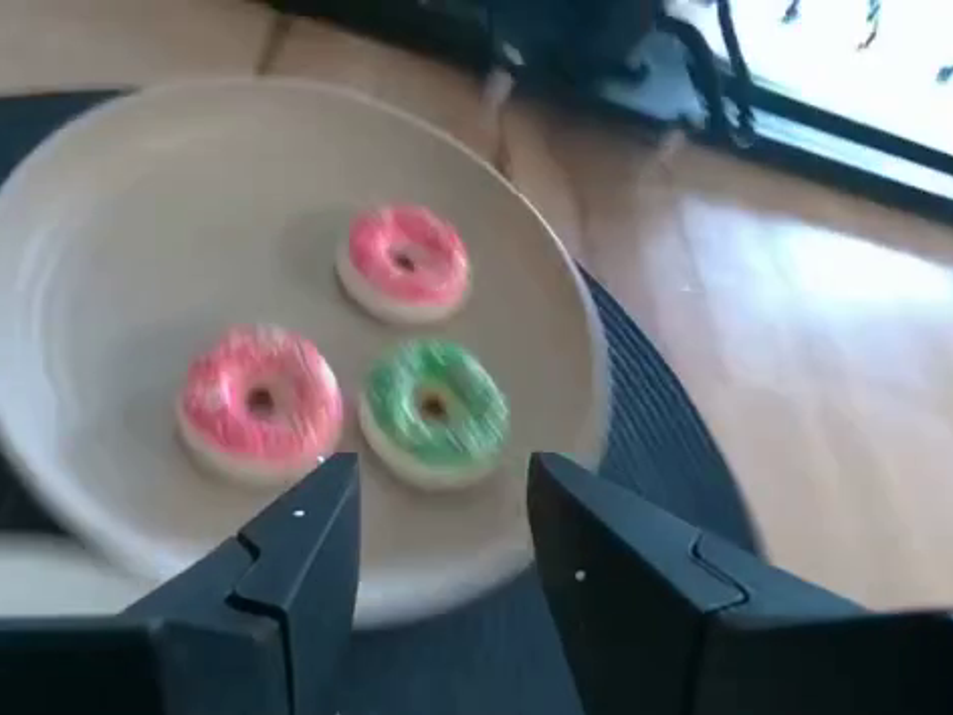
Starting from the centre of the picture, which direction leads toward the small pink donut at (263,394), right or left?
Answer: left
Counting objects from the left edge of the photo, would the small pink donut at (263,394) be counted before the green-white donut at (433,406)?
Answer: yes
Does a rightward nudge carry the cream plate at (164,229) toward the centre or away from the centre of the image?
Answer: toward the centre
